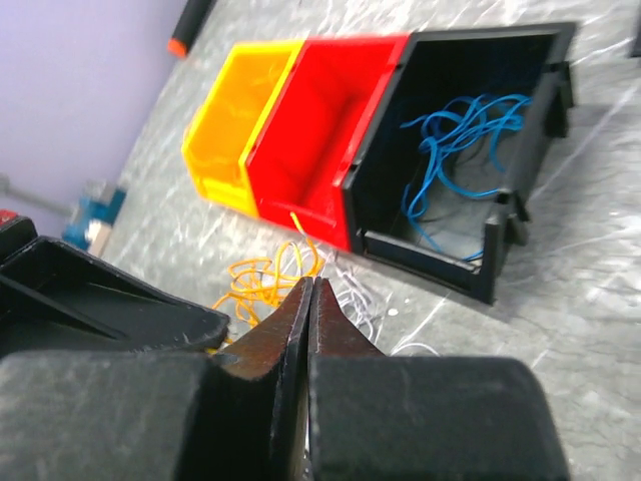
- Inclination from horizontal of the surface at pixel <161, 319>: 52 degrees
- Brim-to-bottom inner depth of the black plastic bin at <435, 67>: 7.7 cm
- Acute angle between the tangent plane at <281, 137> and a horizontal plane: 88 degrees
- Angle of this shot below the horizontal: 50 degrees
